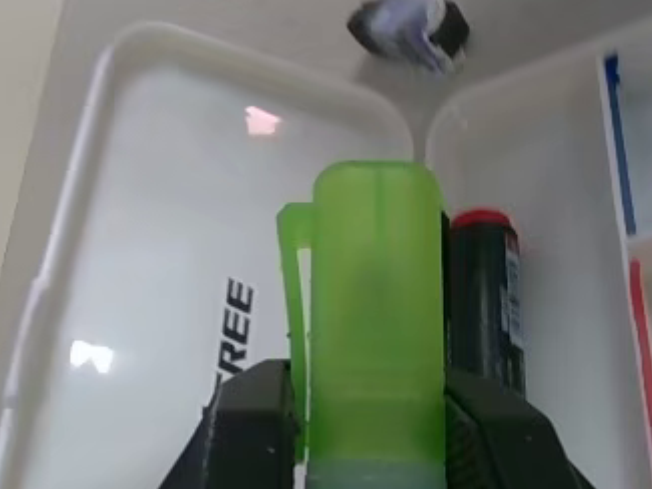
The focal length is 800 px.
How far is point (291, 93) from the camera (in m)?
0.21
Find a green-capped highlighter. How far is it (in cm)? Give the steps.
Pixel: (368, 349)
Opposite edges: (308, 488), (445, 486)
Span in pixels = sqrt((445 - 308)^2 + (488 - 486)^2) = 137 px
True span ≈ 1.5 cm
Distance from the camera = focal length * true span / span in pixels = 800 * 1.5 / 137 = 8.8 cm
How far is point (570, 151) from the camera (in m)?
0.20
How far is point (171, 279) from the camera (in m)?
0.18
